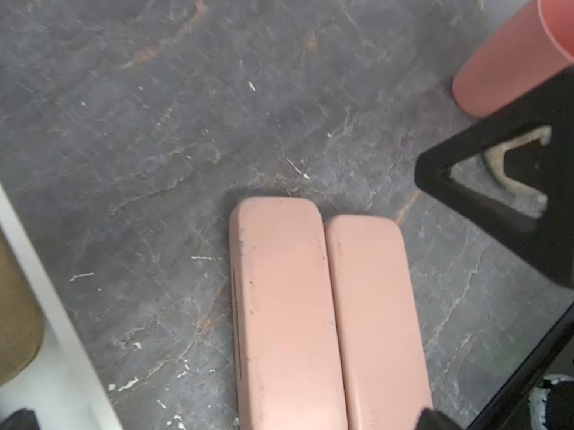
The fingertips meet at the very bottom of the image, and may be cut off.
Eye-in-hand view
Tell me the sideways distance I'd have to cover to line up with the pink case at (285, 335). Use centimetres. Use signs: + is left. -3.7
Does the TCP fall short of the pink case at (285, 335) after 6.2 centimeters along its heading? True or false? True
